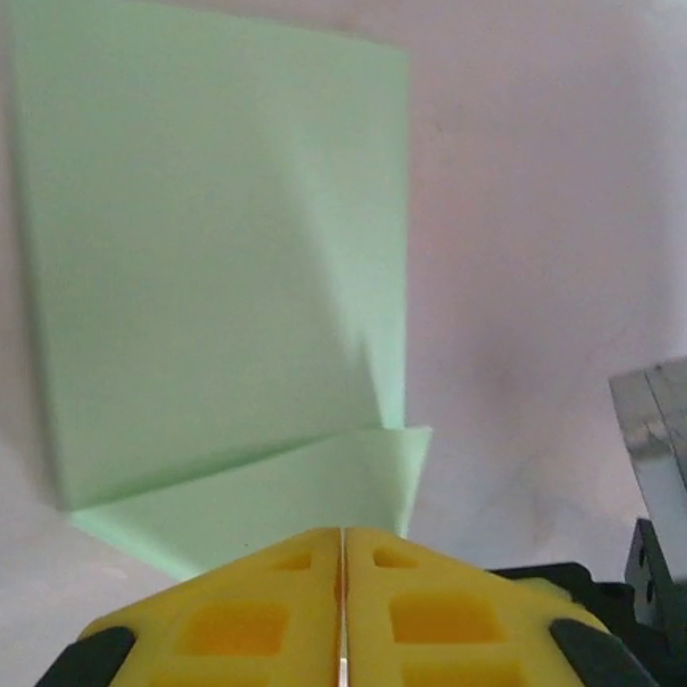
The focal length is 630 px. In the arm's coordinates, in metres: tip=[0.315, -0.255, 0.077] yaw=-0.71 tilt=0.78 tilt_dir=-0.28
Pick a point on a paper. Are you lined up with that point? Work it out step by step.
Paper: pixel (204, 264)
Where the gripper would land, going straight down: (160, 457)
Error right in the image: about 0.012 m
Error up in the image: about 0.042 m
Image right, in the arm's axes = (cos(yaw), sin(yaw)) = (cos(-0.71), sin(-0.71)) = (0.758, -0.652)
Image up, in the arm's axes = (-sin(yaw), cos(yaw)) = (0.652, 0.758)
Move = error right * image right + error up * image up = 0.012 * (0.758, -0.652) + 0.042 * (0.652, 0.758) = (0.036, 0.024) m
Target = tip + move = (0.315, -0.255) + (0.036, 0.024) = (0.351, -0.231) m
Distance to move = sqrt(0.036^2 + 0.024^2) = 0.043 m
Lined up (within 0.02 m)? 0.043 >= 0.02, so no
